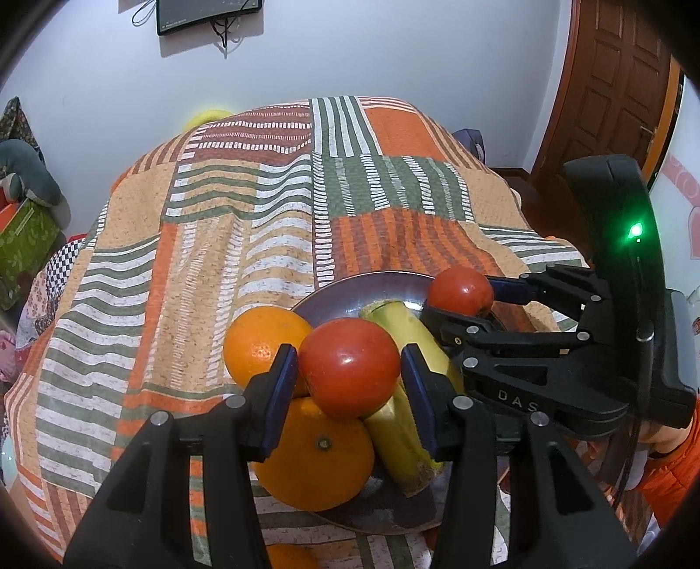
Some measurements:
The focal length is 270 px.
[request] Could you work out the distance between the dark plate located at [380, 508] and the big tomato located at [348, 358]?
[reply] 11.0 cm
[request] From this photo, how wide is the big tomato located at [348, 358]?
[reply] 4.4 cm
